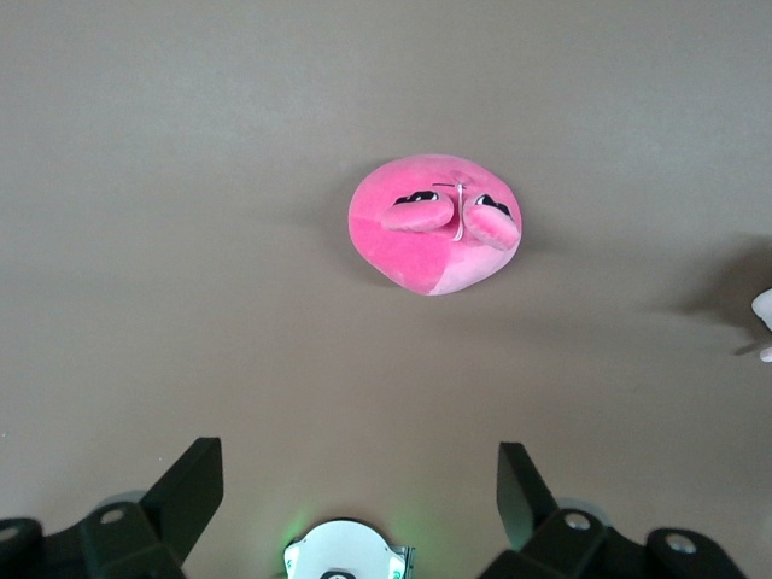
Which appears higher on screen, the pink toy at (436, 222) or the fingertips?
the pink toy at (436, 222)
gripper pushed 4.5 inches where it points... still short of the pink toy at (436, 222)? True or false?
true
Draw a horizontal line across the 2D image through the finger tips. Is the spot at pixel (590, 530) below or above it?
below
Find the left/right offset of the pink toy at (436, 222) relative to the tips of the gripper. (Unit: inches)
right by 1.9
